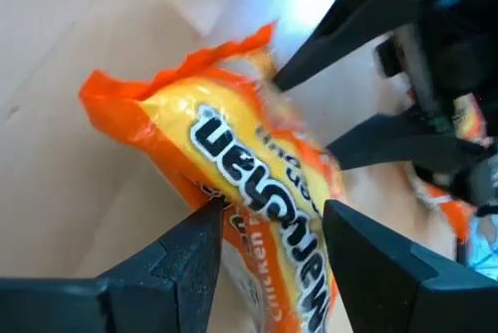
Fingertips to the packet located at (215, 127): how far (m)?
0.03
